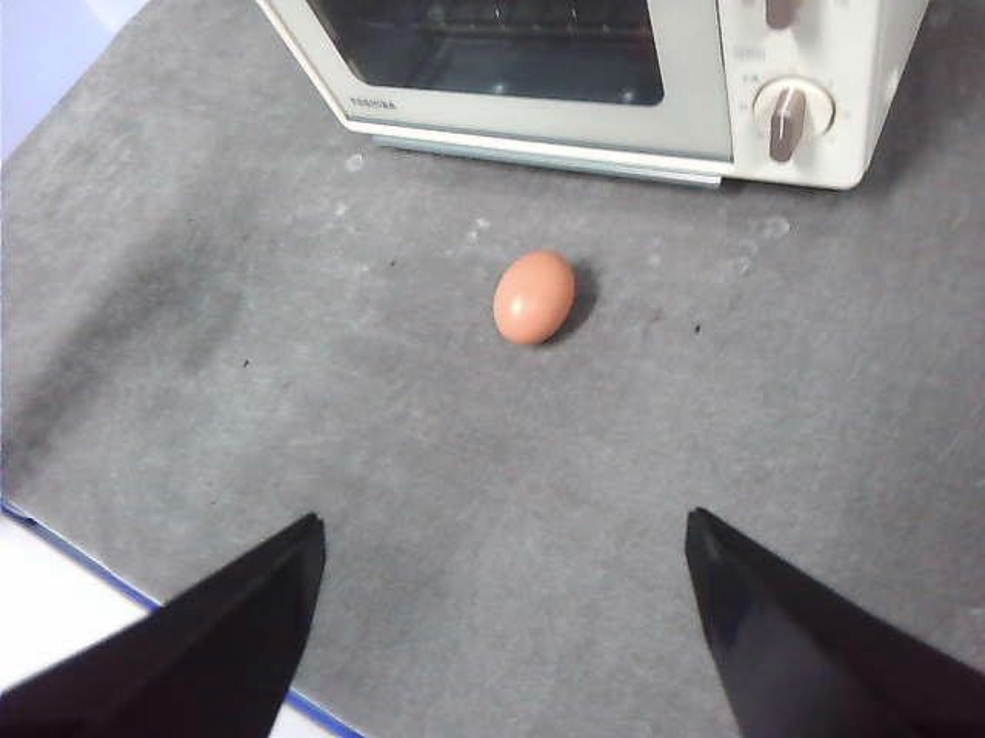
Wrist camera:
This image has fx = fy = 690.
> The egg: how wide? I need it in cm. Leave out the unit.
4.4
> What's the distance from my viewpoint to the egg? I need it in cm. Leave out the unit.
38.5
